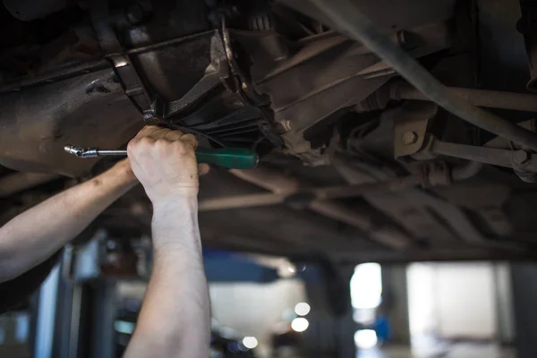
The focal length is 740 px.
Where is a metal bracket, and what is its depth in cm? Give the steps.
Pixel: (412, 127)
Opposite edges: (398, 157), (422, 102)
Span in the image = sqrt((422 - 398)**2 + (157 - 102)**2) = 60 px
Actual span ~ 8.9 cm
Distance from the camera = focal length * actual span / span in the image = 740 * 8.9 / 60 = 109.8 cm
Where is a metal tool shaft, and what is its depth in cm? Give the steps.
Pixel: (201, 156)
Opposite edges: (63, 149), (257, 159)
Span in the image = sqrt((257 - 63)**2 + (159 - 149)**2) = 194 px
Actual span ~ 26.2 cm
Distance from the camera = focal length * actual span / span in the image = 740 * 26.2 / 194 = 99.9 cm
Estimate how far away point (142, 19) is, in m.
0.940
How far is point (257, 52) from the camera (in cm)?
95.5
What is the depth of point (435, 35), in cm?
95.3
